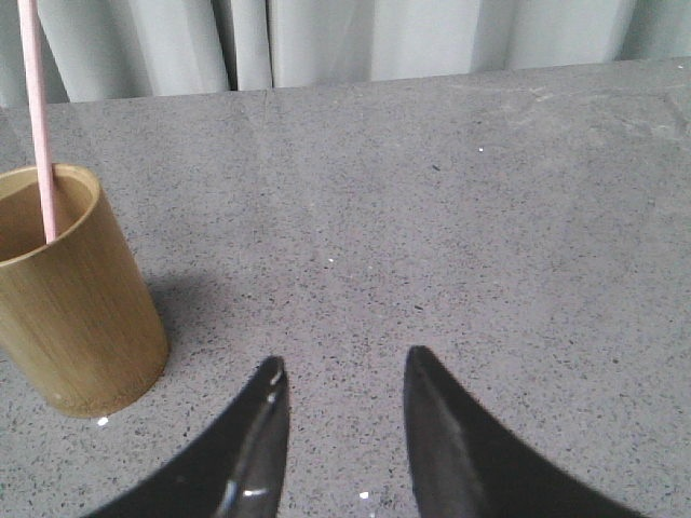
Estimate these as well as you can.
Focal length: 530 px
> how far is pixel (133, 481) from the cylinder at (70, 313) in real life
It's about 10.0 cm.
> Hey, which is nearer the camera, pixel (129, 127) or the cylinder at (70, 313)?
The closer one is the cylinder at (70, 313).
> i need the depth for the chopstick at (40, 120)
28.3 cm or so.
> what is distance between pixel (96, 455) and the chopstick at (40, 120)
~18.6 cm
> closer one? pixel (441, 449) / pixel (623, 155)
Pixel (441, 449) is closer.
